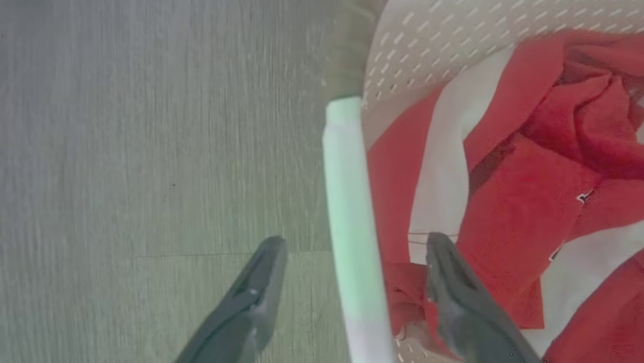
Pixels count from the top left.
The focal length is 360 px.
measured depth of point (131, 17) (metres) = 0.239
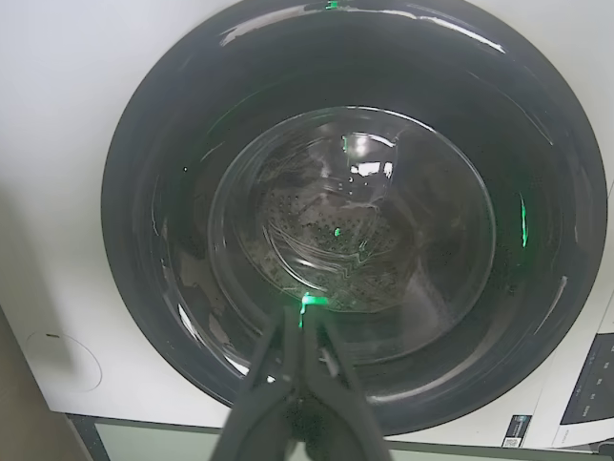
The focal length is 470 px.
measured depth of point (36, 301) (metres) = 0.600
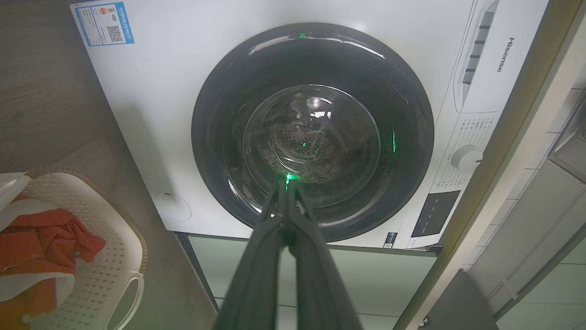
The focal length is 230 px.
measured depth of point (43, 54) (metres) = 0.372
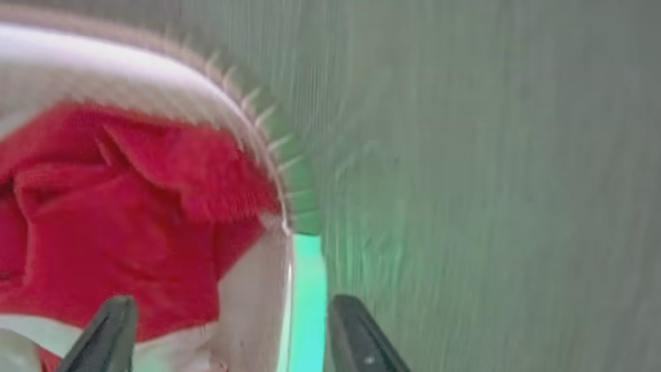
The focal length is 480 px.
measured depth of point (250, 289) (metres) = 0.269
